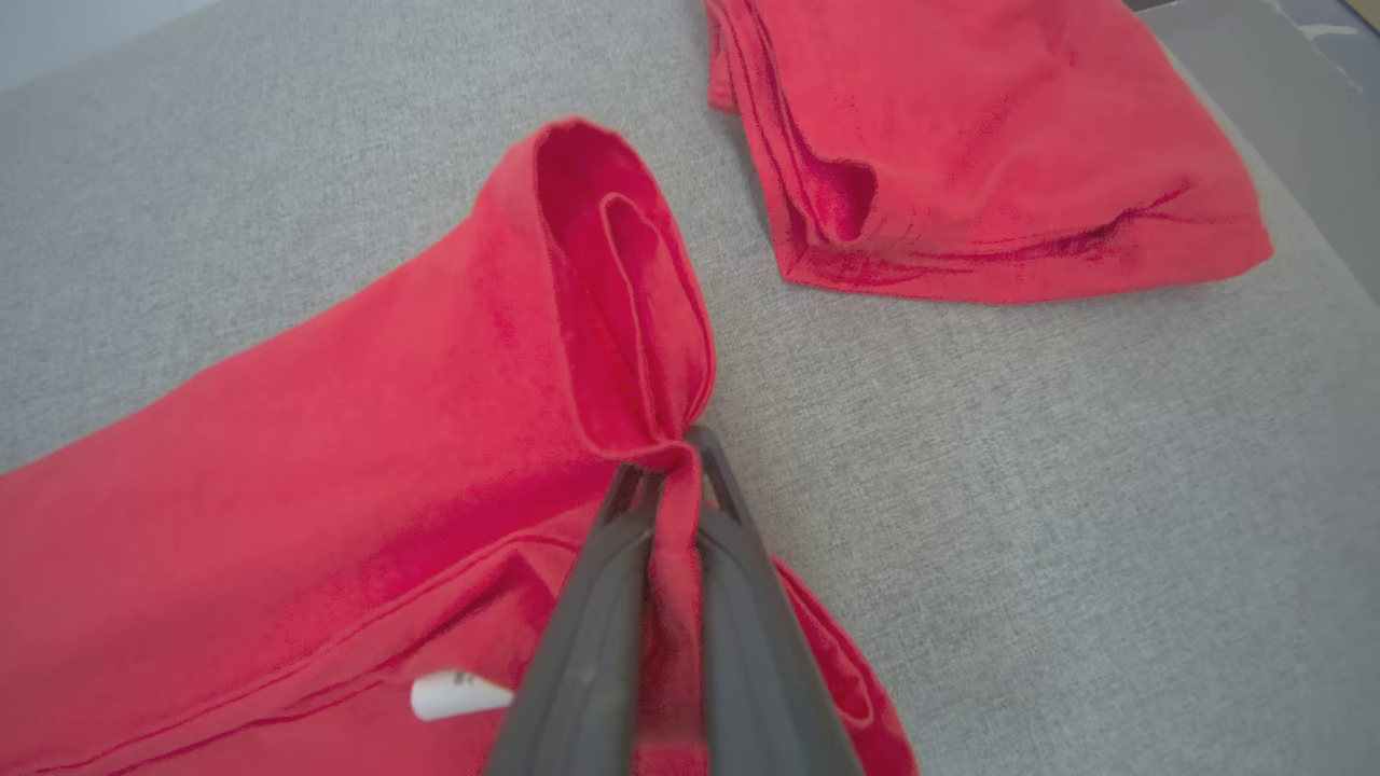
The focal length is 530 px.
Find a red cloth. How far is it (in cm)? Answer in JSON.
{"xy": [994, 154], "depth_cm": 14.5}
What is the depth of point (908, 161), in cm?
13.5
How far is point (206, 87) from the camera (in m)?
0.20
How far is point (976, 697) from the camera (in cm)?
13.3
